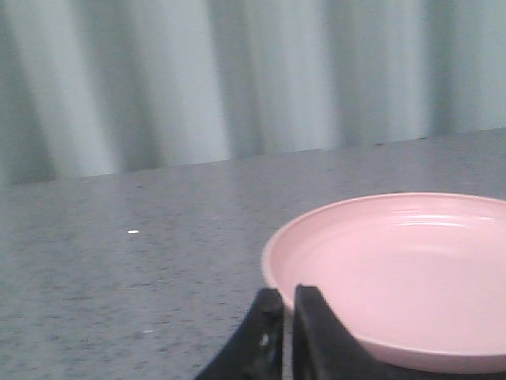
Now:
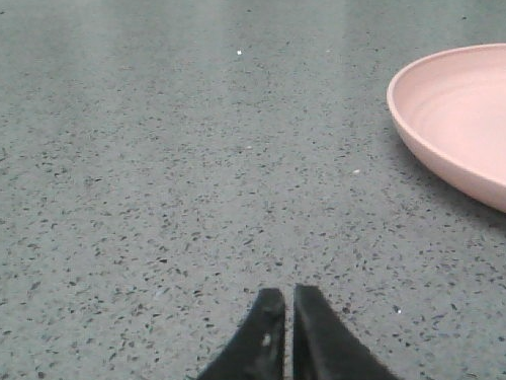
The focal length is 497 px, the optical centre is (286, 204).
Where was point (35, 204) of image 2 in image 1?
out of view
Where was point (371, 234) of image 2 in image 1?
out of view
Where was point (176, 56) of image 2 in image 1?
[70, 245]
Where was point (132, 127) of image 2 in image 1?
[25, 331]
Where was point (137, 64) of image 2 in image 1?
[29, 260]
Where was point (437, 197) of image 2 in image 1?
hidden
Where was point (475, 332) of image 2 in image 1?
out of view
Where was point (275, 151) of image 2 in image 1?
[170, 332]
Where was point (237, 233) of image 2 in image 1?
out of view
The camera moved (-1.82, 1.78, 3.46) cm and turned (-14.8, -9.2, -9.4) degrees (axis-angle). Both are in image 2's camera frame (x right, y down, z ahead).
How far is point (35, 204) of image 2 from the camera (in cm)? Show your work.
In image 1: out of view, so can't triangulate
Depth by eye ≈ 23.2 cm
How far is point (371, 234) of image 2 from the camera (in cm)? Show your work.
In image 1: out of view, so can't triangulate
Depth by eye ≈ 21.4 cm
